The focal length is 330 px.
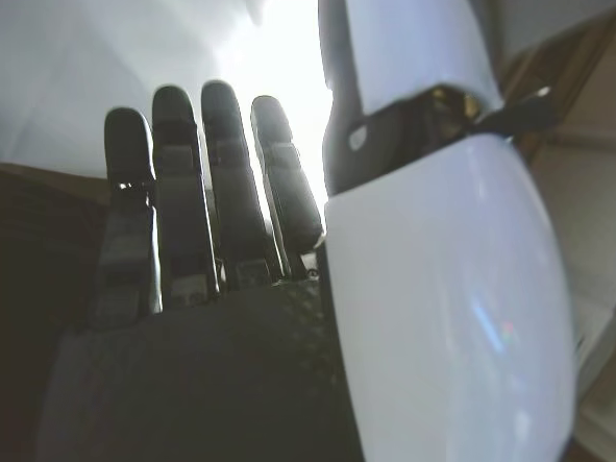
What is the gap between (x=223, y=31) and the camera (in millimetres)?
347

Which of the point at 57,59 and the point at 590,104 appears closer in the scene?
the point at 57,59

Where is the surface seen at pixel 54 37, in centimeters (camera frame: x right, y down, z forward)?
(-23.1, -17.7, 29.4)

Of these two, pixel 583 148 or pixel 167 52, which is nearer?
pixel 167 52

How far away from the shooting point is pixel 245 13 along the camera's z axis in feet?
1.143

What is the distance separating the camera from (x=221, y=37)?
1.142ft

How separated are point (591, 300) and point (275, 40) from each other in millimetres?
1454

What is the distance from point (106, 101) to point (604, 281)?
5.224 ft

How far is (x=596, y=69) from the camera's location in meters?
1.409

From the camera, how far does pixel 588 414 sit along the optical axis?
112.0 centimetres

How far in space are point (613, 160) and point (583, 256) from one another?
0.410 meters

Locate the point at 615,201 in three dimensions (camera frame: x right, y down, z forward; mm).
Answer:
(1199, -115, 1211)

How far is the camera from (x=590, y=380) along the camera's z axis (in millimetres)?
1134

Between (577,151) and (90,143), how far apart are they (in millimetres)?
1763

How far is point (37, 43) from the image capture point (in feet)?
0.956

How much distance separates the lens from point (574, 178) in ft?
4.446

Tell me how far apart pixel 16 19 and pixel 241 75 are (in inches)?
7.99

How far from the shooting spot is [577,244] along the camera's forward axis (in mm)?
1277

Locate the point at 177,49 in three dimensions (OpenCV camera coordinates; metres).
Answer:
(-0.134, -0.186, 0.336)

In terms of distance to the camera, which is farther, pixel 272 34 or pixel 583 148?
pixel 583 148

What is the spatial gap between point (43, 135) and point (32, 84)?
0.152 feet
